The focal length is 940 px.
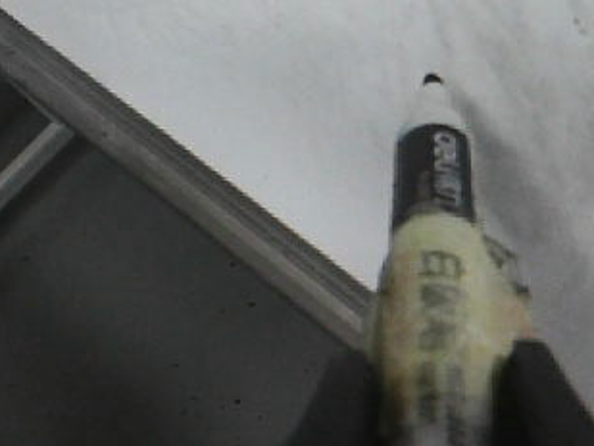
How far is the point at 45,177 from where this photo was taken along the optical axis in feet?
4.435

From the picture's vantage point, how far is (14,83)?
326 mm

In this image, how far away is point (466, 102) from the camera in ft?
0.692

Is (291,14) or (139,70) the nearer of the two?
(291,14)

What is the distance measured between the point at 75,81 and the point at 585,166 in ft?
0.577

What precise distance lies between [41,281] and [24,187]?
13.6cm

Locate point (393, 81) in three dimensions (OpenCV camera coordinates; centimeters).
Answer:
(2.3, -3.4, 22.4)

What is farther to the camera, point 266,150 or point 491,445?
point 266,150

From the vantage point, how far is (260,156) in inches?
10.47

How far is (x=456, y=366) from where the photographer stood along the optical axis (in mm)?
113

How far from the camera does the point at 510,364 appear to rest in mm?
107

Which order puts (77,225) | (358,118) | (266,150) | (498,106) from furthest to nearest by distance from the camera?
(77,225), (266,150), (358,118), (498,106)

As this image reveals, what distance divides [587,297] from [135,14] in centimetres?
15.3

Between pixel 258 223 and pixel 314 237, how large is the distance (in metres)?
0.020

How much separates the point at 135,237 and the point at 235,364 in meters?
0.230

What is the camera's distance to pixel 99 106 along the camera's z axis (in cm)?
30.4

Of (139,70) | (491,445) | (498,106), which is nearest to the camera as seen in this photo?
(491,445)

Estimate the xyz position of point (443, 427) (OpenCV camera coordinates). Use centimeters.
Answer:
(1.6, 2.3, 10.5)

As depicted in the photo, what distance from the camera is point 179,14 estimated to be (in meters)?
0.266

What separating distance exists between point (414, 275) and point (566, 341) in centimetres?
10.2

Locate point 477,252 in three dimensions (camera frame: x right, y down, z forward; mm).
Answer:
(26, 4, 135)

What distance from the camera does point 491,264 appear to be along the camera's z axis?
0.446ft

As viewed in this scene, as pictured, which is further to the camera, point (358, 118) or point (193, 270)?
point (193, 270)
